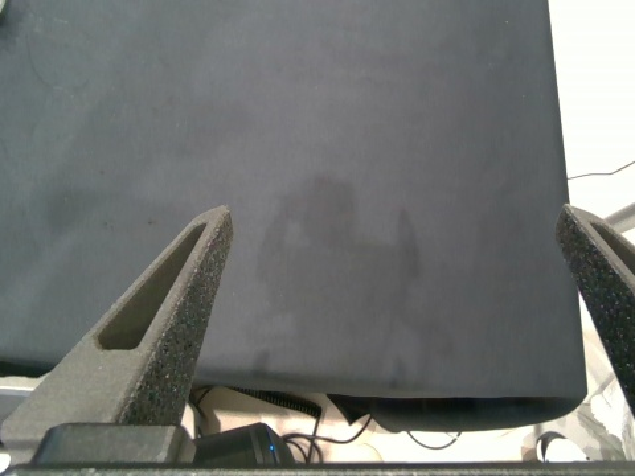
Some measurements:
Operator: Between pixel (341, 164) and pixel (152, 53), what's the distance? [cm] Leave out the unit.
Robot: 19.9
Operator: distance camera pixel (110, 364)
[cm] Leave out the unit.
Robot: 7.7
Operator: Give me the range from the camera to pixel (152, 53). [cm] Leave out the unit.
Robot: 40.1
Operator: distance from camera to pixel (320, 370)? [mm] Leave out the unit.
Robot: 332
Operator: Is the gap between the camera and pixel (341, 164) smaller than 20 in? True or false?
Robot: True
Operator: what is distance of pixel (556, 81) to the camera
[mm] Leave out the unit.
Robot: 438
